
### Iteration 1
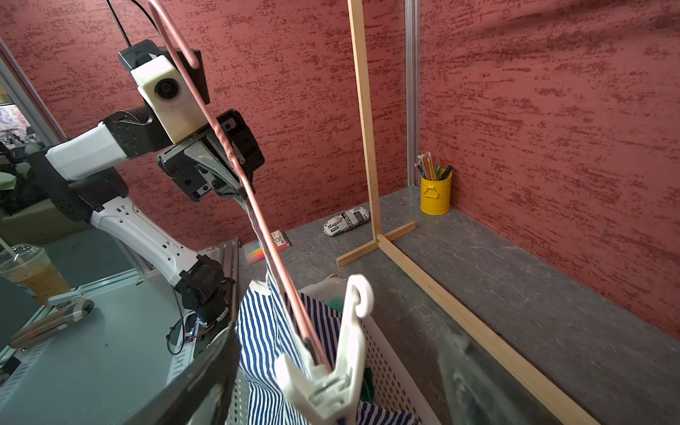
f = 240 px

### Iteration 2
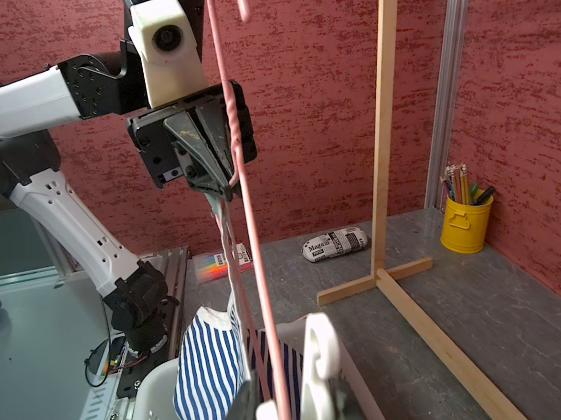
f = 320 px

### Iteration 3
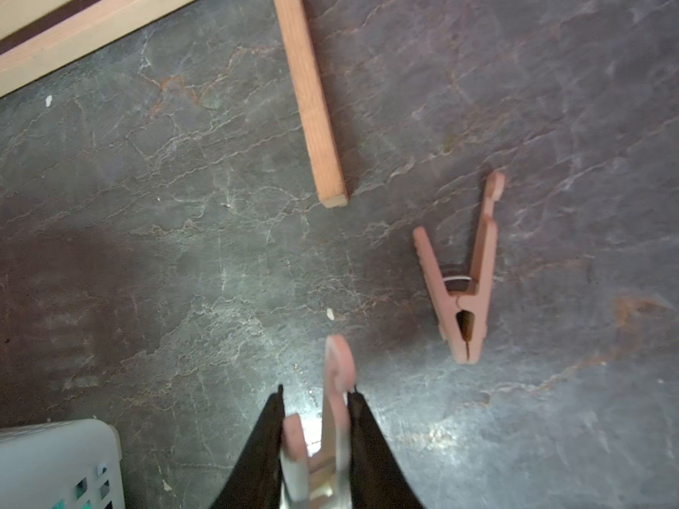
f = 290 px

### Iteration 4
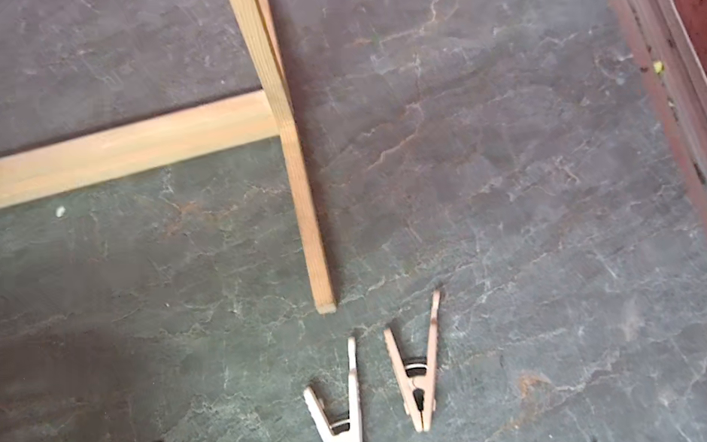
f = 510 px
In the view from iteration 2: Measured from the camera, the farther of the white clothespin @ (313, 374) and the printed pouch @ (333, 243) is the printed pouch.
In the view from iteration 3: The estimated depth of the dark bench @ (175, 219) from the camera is 16.3 centimetres.

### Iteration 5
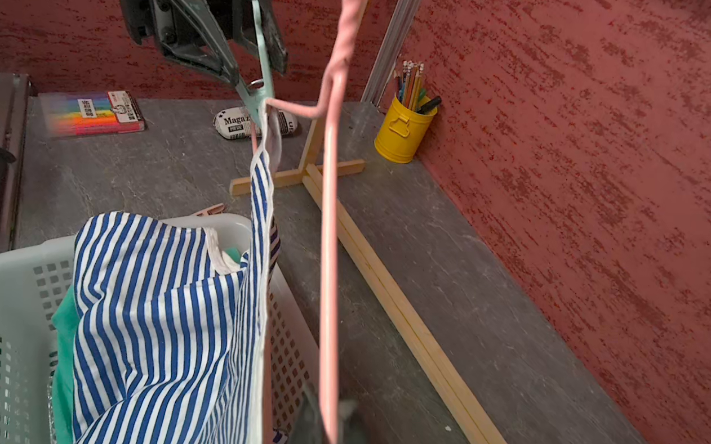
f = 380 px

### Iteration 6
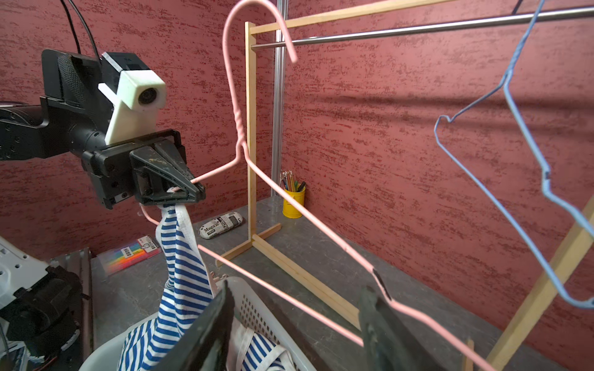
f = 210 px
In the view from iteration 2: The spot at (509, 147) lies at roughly 67.1 centimetres from the camera.
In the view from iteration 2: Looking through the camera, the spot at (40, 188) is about 47.0 centimetres away.
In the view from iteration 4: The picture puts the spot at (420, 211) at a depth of 35.8 centimetres.
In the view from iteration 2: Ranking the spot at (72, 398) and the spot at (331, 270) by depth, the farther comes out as the spot at (331, 270).
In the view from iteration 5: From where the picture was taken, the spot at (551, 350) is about 62.0 centimetres away.
